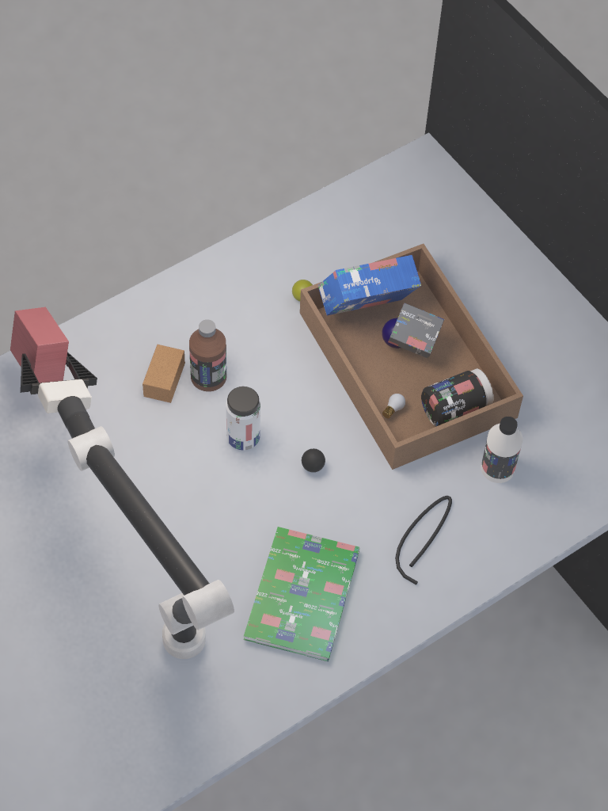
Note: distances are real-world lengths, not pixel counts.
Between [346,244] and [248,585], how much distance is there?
0.764m

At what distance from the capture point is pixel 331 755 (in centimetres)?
373.3

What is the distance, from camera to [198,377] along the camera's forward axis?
3103 millimetres

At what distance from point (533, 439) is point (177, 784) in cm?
90.3

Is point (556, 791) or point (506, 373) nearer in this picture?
point (506, 373)

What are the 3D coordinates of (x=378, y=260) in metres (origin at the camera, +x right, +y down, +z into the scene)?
(0.144, -0.282, 3.308)

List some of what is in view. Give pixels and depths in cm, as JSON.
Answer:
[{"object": "jar", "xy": [243, 418], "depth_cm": 297.5}, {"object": "bottle", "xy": [502, 451], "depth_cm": 295.8}]

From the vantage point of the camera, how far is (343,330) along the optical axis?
3.213 m

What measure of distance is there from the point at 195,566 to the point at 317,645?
0.360 metres

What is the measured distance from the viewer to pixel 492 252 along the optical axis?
3327mm

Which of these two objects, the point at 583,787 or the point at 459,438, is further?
the point at 583,787

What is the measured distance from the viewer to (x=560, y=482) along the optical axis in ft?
10.014

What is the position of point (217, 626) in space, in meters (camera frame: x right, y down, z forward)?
(-0.147, 0.373, 2.882)

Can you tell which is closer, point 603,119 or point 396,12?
point 603,119

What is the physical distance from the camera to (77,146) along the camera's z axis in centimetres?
464.7

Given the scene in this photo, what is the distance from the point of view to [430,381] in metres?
3.157

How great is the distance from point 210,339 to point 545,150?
0.713 meters

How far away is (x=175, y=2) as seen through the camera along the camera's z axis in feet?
16.238
